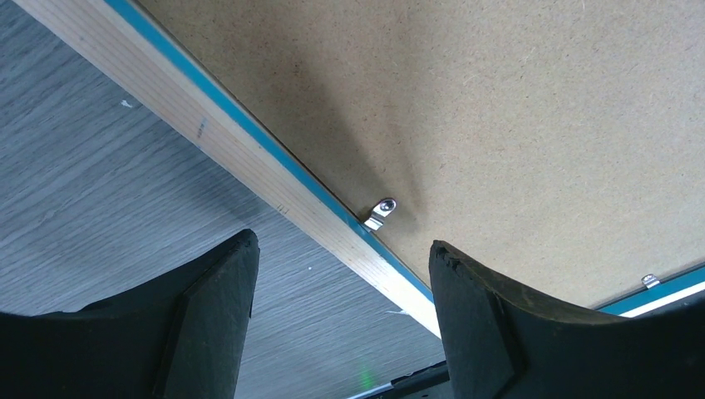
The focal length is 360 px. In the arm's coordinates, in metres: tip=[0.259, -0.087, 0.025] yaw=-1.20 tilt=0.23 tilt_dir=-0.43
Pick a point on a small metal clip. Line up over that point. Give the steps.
Small metal clip: at (649, 280)
Spot straight below the gripper: (344, 244)
Error right in the picture ≈ 0.207 m
Error up in the picture ≈ -0.085 m
Picture right, in the arm's axes = (cos(yaw), sin(yaw)) = (cos(-1.20), sin(-1.20)) = (0.362, -0.932)
Picture up, in the arm's axes = (-sin(yaw), cos(yaw)) = (0.932, 0.362)
Move = error right · picture right + error up · picture up = 0.207 · (0.362, -0.932) + (-0.085) · (0.932, 0.362) = (-0.004, -0.224) m
New position = tip + move = (0.259, -0.087) + (-0.004, -0.224) = (0.255, -0.311) m
Length of the move = √((-0.004)² + (-0.224)²) = 0.224 m
Lined up to begin with (within 0.02 m)? 0.224 ≥ 0.02, so no
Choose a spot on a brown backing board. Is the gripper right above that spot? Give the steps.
Brown backing board: at (505, 112)
Spot straight below the gripper: (344, 244)
Error right in the picture ≈ 0.061 m
Error up in the picture ≈ 0.051 m
Picture right, in the arm's axes = (cos(yaw), sin(yaw)) = (cos(-1.20), sin(-1.20)) = (0.362, -0.932)
Picture up, in the arm's axes = (-sin(yaw), cos(yaw)) = (0.932, 0.362)
Move = error right · picture right + error up · picture up = 0.061 · (0.362, -0.932) + 0.051 · (0.932, 0.362) = (0.070, -0.038) m
New position = tip + move = (0.259, -0.087) + (0.070, -0.038) = (0.329, -0.125) m
Length of the move = √(0.070² + (-0.038)²) = 0.080 m
Lined up (within 0.02 m)? 0.080 ≥ 0.02, so no
